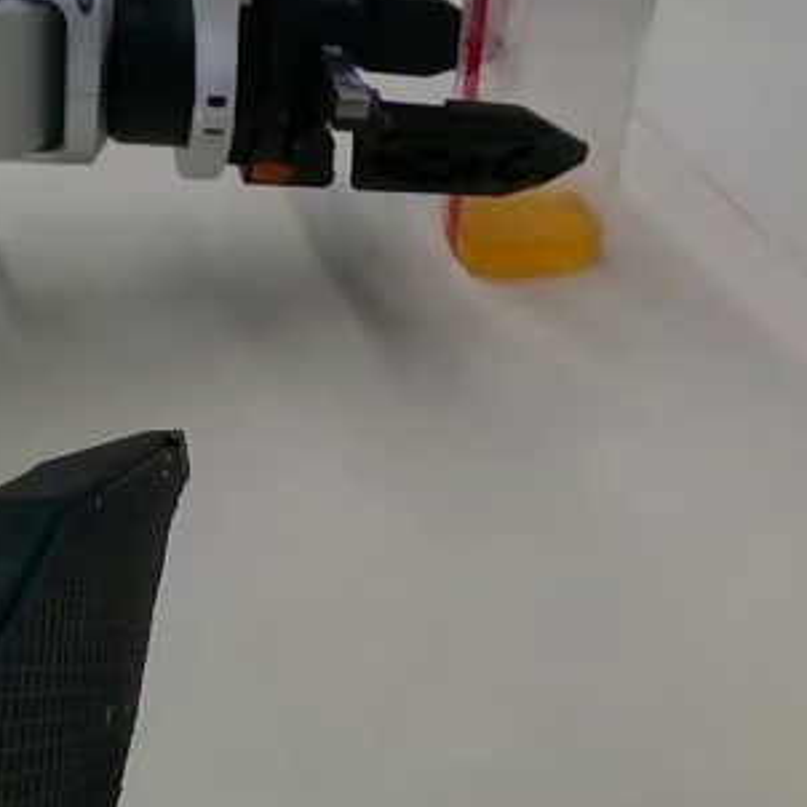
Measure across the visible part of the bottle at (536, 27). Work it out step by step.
Physical span ≈ 6.2 cm
Endpoints: (466, 14), (642, 47)
Span in pixels = √((642 − 466)² + (47 − 14)²) = 179 px
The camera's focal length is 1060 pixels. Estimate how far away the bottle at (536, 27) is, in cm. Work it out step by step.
Distance from the camera = focal length × physical span ÷ span in pixels = 1060 × 6.2 ÷ 179 = 36.7 cm
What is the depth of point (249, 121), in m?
0.316
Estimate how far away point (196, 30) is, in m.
0.293
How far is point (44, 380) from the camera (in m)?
0.307
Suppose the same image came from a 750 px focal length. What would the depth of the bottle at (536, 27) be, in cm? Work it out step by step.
Distance from the camera = focal length × physical span ÷ span in pixels = 750 × 6.2 ÷ 179 = 26.0 cm
